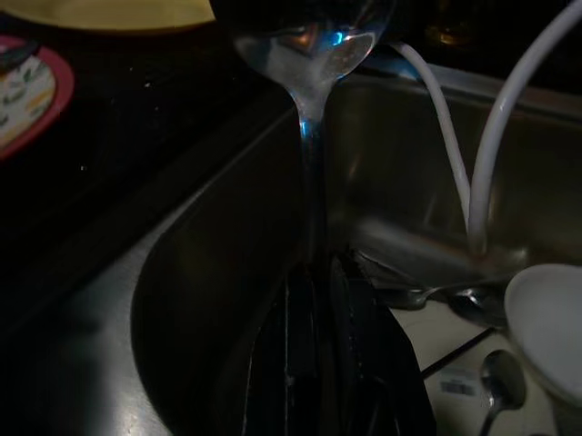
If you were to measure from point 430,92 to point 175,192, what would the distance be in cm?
20.6

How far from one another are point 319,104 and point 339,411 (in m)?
0.08

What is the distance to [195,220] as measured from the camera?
21.0 centimetres

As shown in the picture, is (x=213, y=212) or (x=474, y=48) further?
(x=474, y=48)

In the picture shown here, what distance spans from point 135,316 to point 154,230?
0.146ft

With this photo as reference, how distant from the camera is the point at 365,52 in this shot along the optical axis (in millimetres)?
109

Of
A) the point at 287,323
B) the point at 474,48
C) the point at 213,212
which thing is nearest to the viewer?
the point at 287,323

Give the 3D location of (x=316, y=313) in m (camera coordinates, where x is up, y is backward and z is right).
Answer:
(-0.022, -0.081, 0.006)

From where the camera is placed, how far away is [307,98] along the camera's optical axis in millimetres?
109

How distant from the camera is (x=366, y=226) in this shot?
443 millimetres

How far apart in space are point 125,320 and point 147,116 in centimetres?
13.2

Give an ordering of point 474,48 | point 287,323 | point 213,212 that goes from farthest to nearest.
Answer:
point 474,48 → point 213,212 → point 287,323

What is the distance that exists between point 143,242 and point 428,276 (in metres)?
0.34

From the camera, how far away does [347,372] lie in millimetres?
70

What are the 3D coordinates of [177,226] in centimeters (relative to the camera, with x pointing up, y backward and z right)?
(-0.8, -19.9, -6.0)

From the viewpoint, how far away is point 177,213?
0.20 meters

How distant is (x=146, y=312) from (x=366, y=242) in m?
0.32

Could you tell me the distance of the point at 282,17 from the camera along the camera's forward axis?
115 mm

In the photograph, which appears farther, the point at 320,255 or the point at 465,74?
the point at 465,74

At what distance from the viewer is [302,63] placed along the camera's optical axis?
0.11m

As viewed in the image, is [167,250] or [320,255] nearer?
[320,255]

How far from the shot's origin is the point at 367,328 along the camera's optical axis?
0.245 feet

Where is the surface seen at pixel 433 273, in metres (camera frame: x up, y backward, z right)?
(-0.071, -0.418, 0.164)
